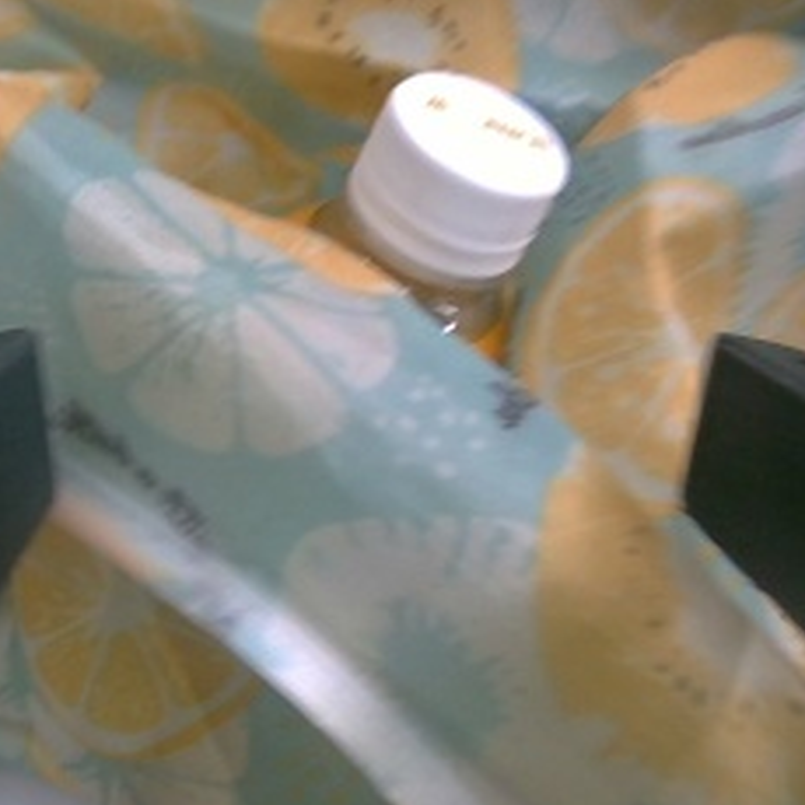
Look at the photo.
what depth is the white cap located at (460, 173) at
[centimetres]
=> 10.8 cm from the camera.
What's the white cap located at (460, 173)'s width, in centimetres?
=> 2.8 cm
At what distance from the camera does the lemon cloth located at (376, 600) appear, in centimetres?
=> Roughly 8.9 cm.
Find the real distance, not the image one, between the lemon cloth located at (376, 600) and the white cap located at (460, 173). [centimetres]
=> I get 6.0 cm.
